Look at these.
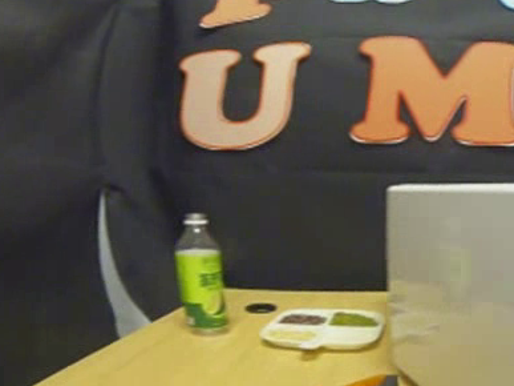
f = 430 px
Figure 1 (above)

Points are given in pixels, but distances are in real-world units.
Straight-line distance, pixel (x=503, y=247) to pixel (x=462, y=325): three inches.
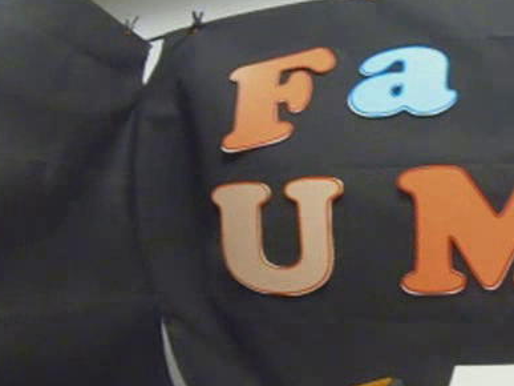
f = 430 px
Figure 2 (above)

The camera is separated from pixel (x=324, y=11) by thirty-one inches.
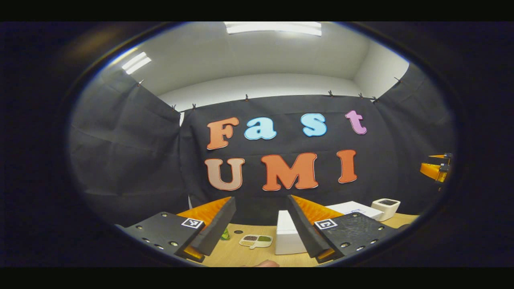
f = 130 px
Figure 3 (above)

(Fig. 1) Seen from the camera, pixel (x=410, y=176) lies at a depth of thirty-two inches.
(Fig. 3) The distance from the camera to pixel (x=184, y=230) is two inches.
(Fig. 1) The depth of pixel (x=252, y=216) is thirty-seven inches.
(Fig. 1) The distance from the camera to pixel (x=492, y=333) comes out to nine inches.
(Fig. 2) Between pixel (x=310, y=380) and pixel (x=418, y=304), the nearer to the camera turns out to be pixel (x=418, y=304).
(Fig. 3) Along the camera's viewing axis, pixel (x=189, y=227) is two inches out.
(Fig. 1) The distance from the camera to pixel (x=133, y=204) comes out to forty-two inches.
